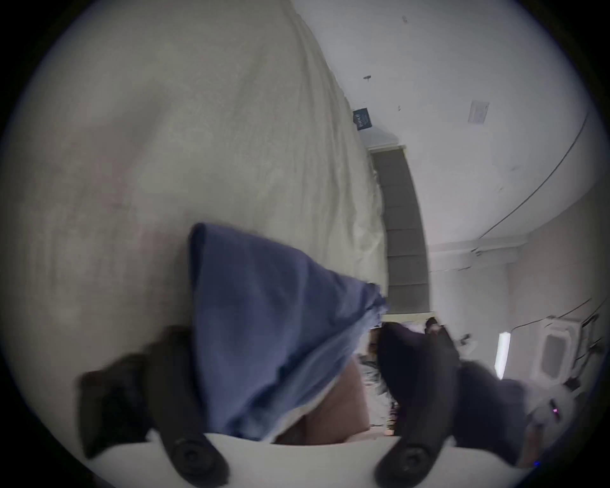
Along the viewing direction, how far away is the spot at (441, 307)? about 2.611 metres
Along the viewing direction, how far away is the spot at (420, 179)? about 1.542 metres
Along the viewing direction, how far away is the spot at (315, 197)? about 0.213 metres
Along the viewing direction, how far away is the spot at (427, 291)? about 0.825 metres
